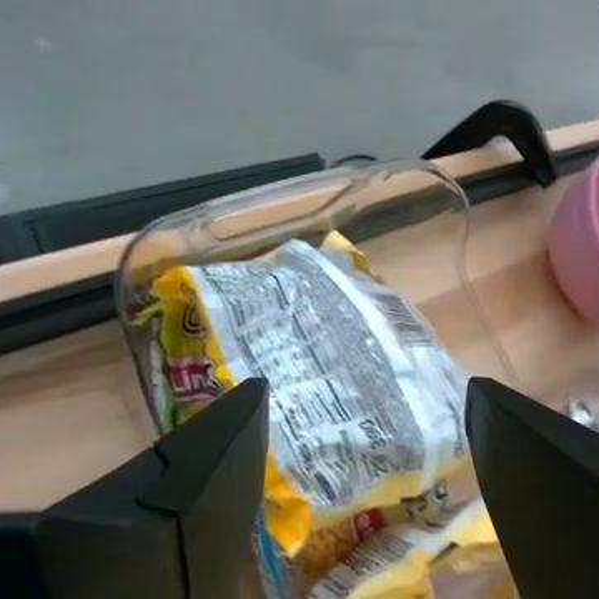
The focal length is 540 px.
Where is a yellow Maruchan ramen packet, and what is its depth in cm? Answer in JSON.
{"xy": [290, 316], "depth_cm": 20.4}
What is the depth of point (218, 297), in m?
0.208
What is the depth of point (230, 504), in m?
0.077
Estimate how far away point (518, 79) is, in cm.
191.6
